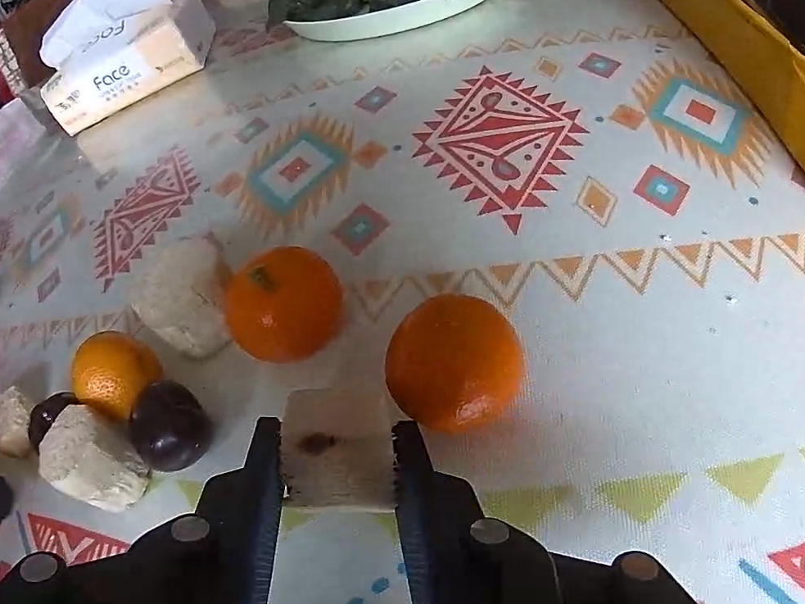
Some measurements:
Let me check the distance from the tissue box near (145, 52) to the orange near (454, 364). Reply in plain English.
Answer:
Just about 35 centimetres.
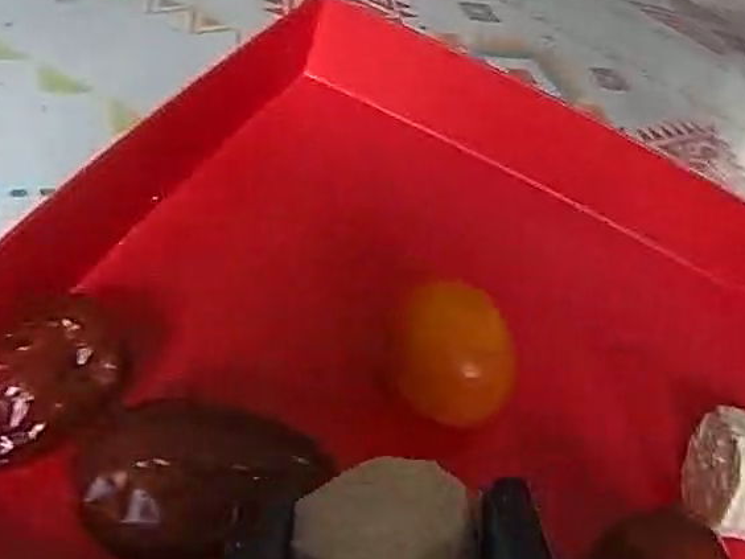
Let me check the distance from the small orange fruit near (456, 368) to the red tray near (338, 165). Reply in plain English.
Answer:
Just about 10 centimetres.
